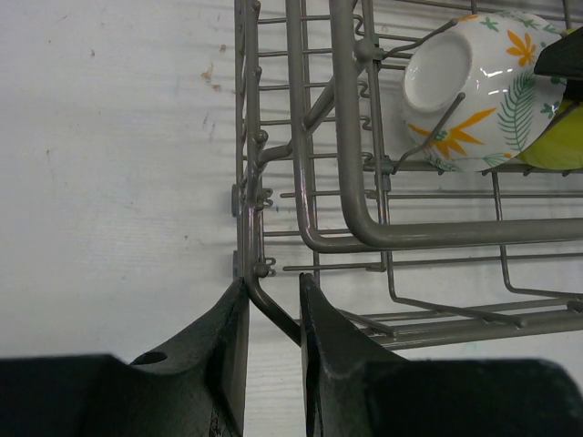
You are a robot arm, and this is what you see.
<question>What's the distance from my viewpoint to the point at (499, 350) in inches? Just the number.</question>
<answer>12.8</answer>
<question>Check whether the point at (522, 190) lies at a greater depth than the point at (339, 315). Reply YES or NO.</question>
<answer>YES</answer>
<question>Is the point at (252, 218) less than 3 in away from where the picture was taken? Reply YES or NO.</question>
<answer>NO</answer>
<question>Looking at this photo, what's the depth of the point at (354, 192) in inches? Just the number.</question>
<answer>2.7</answer>
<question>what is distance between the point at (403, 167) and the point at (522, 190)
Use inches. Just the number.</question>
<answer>5.3</answer>
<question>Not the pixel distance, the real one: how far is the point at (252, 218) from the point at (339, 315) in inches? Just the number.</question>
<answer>2.5</answer>
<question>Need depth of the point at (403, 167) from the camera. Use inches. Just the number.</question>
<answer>12.4</answer>
